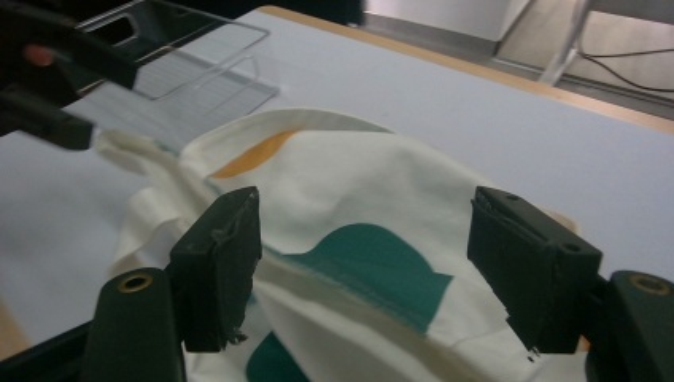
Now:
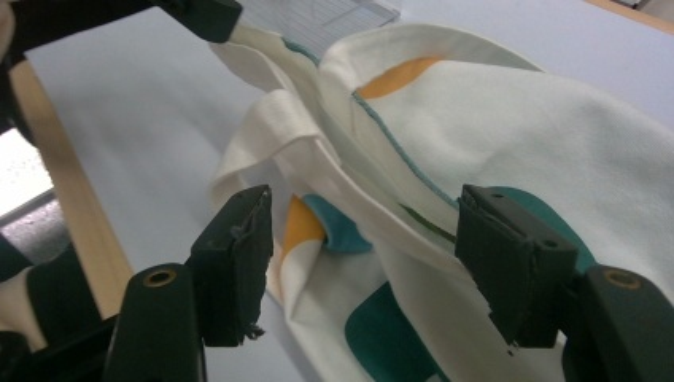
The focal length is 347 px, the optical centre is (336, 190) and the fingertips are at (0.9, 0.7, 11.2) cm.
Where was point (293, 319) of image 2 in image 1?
[194, 371]
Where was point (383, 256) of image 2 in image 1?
[266, 307]
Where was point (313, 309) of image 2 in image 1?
[214, 359]
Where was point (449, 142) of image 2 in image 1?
[305, 197]
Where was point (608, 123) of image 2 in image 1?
[414, 163]
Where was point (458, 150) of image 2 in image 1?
[313, 202]
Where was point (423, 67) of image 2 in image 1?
[282, 140]
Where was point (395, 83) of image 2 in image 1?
[262, 156]
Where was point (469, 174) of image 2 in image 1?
[324, 220]
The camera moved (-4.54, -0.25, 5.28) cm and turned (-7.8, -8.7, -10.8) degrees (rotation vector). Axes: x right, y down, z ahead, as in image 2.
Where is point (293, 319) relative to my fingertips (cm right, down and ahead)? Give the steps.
Match in image 1: (194, 371)
Lens distortion: small
Corrected for the turn = (194, 371) rotated by (7.8, 8.7, 10.8) degrees = (234, 286)
Shift in x = 234 − 293 = -59 px
Pixels from centre = 234 − 336 = -102 px
Depth = (focal length × move right − pixels from centre × move ahead) ÷ shift = (347 × (-4.54) − (-102) × 5.28) ÷ (-59) = (-1575.38 − (-538.56)) ÷ (-59) = -1036.82 ÷ (-59) = 17.6 cm
Right of the camera = (x − centre x) × depth ÷ focal length = (293 − 336) × 17.6 ÷ 347 = -2.2 cm
Down from the camera = (y − centre y) × depth ÷ focal length = (319 − 190) × 17.6 ÷ 347 = 6.5 cm
Offset = (right, down, depth) − fingertips = (-2.2, 6.5, 17.6) − (0.9, 0.7, 11.2) = (-3.1, 5.8, 6.4) cm
Is that point where the fingertips would close? no
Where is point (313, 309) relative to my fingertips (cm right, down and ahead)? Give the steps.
Match in image 1: (214, 359)
Lens distortion: small
Corrected for the turn = (214, 359) rotated by (7.8, 8.7, 10.8) degrees = (253, 280)
Shift in x = 253 − 313 = -60 px
Pixels from centre = 253 − 336 = -83 px
Depth = (focal length × move right − pixels from centre × move ahead) ÷ shift = (347 × (-4.54) − (-83) × 5.28) ÷ (-60) = (-1575.38 − (-438.24)) ÷ (-60) = -1137.14 ÷ (-60) = 19.0 cm
Right of the camera = (x − centre x) × depth ÷ focal length = (313 − 336) × 19.0 ÷ 347 = -1.3 cm
Down from the camera = (y − centre y) × depth ÷ focal length = (309 − 190) × 19.0 ÷ 347 = 6.5 cm
Offset = (right, down, depth) − fingertips = (-1.3, 6.5, 19.0) − (0.9, 0.7, 11.2) = (-2.2, 5.8, 7.8) cm
Is that point where the fingertips would close? no
